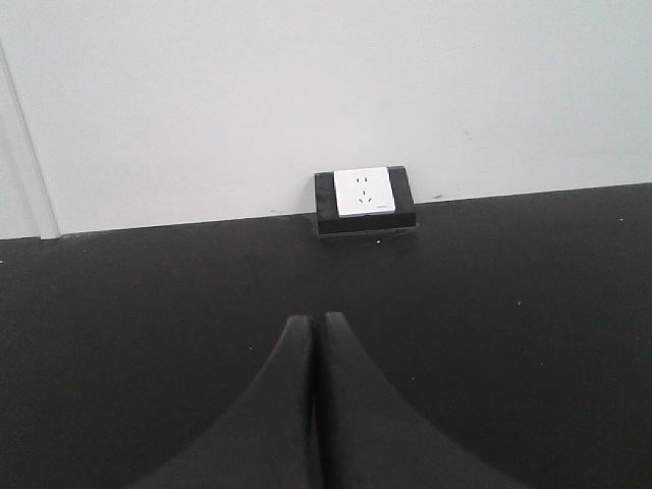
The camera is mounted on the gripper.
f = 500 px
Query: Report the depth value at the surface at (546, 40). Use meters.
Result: 0.739
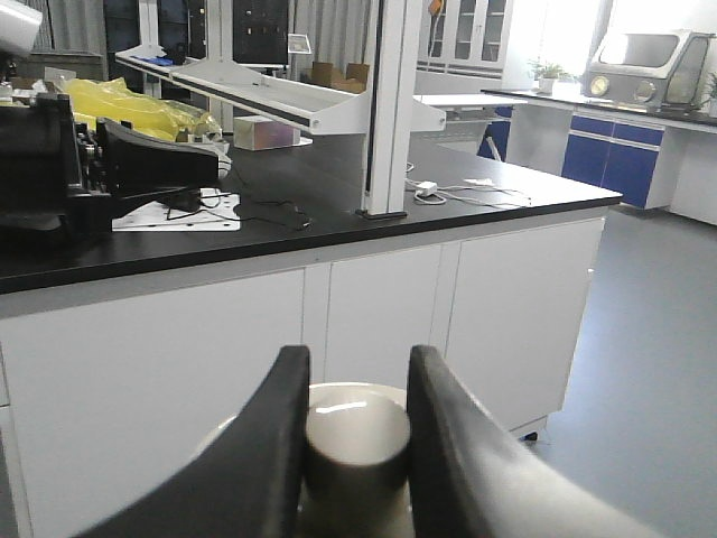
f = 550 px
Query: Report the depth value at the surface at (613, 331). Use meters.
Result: 2.504
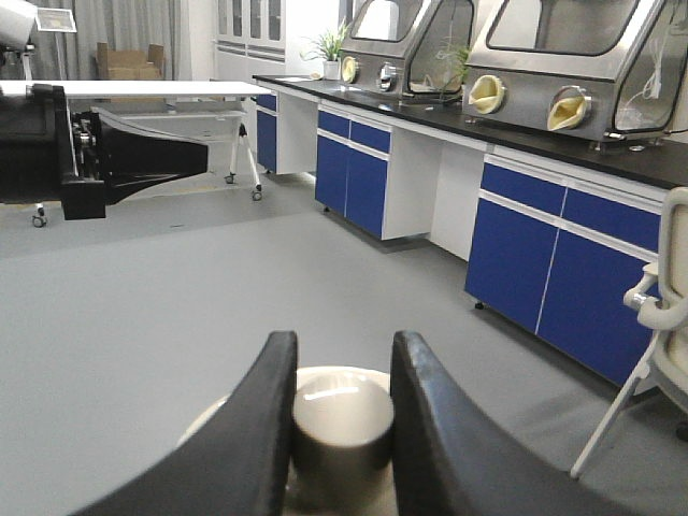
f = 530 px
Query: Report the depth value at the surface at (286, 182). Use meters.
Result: 4.102
